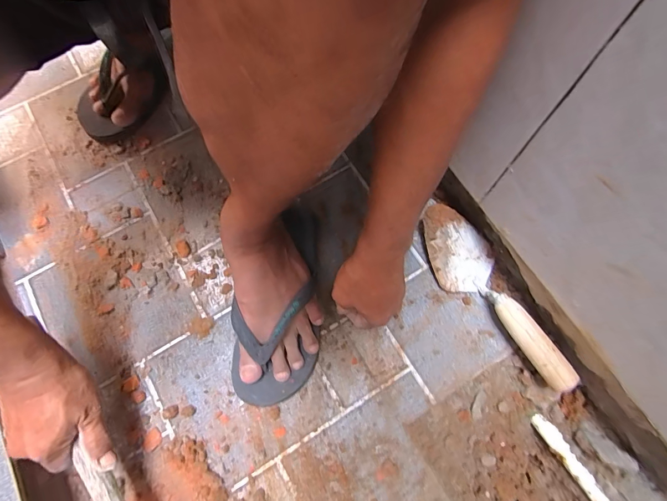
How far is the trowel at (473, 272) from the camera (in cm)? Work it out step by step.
Endpoints: (427, 204), (557, 392)
Real size ≈ 30.3 cm
Size in pixels = √((557 − 427)² + (392 − 204)²) = 229 px
Focal length ≈ 350 px
Depth = focal length × real size ÷ size in pixels = 350 × 30.3 ÷ 229 = 46.3 cm
